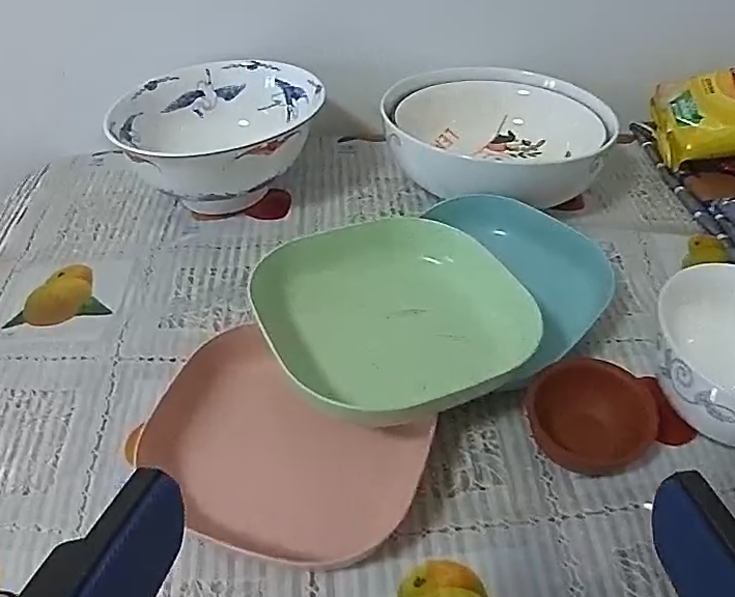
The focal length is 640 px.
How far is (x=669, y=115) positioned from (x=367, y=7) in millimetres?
295

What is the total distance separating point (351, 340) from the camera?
35.5 centimetres

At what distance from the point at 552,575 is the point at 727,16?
59.2 cm

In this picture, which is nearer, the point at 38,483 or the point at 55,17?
the point at 38,483

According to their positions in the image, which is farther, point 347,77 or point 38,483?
point 347,77

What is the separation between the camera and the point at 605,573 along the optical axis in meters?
0.27

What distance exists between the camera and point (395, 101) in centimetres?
52.9

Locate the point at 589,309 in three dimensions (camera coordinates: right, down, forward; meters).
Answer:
(0.139, 0.007, 0.384)

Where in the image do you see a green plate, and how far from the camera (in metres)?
(393,324), 0.362 metres

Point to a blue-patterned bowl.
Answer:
(217,133)

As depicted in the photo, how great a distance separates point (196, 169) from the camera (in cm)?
43.3

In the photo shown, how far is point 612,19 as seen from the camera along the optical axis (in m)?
0.56

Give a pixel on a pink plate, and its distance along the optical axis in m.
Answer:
[289,464], 0.321 m

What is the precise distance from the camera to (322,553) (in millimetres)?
282

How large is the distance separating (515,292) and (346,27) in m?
0.34

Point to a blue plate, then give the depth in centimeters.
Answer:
[533, 257], 42.5 centimeters

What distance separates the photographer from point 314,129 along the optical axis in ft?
2.00

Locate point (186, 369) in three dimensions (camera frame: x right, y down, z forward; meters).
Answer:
(-0.100, 0.039, 0.342)

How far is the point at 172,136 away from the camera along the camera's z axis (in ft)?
1.77

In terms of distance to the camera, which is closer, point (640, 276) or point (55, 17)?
point (640, 276)

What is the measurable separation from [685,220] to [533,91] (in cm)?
18.4
